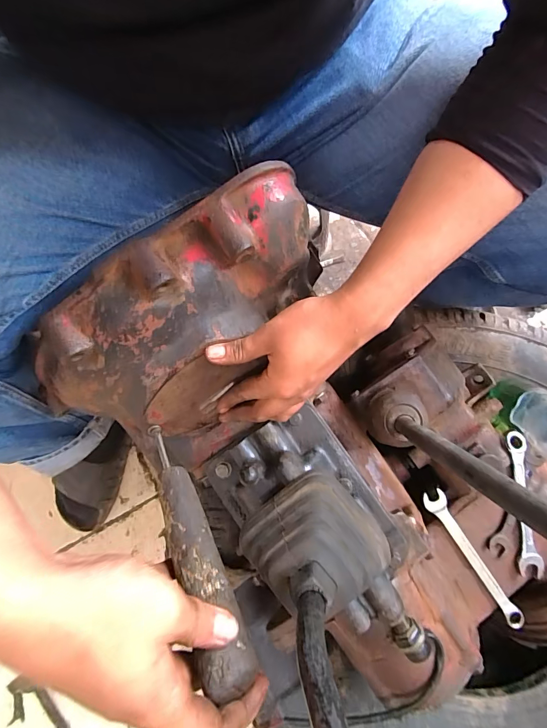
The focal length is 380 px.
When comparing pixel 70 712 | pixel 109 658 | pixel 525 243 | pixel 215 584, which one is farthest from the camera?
pixel 70 712

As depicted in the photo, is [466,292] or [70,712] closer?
[466,292]

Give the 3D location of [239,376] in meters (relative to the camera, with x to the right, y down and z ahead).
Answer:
(-0.035, 0.012, 0.385)

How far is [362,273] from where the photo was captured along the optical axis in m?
0.299

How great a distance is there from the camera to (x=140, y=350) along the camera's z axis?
1.119ft

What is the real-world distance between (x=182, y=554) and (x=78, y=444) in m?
0.363

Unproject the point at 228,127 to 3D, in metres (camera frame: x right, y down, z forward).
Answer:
(-0.043, -0.224, 0.350)

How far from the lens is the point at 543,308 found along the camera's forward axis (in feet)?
2.419

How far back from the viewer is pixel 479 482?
0.214 metres

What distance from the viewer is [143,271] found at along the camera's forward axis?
305 mm

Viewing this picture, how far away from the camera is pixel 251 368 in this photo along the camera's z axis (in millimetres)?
383

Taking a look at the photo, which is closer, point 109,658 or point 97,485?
point 109,658

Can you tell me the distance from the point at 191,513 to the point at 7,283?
0.243 meters

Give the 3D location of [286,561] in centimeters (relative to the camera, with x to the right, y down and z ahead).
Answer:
(1.0, 15.1, 29.3)

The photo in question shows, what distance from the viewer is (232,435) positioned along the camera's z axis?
425 mm

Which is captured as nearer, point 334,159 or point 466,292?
point 334,159

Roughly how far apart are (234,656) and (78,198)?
1.227ft

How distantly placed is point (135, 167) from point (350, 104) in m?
0.211

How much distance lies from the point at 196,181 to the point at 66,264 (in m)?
0.164

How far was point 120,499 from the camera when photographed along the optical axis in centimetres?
71.7

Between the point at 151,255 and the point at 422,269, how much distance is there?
0.708ft

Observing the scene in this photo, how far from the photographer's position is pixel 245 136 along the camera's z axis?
0.355 metres

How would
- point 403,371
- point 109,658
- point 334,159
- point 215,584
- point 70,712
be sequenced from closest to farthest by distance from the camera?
1. point 109,658
2. point 215,584
3. point 334,159
4. point 403,371
5. point 70,712
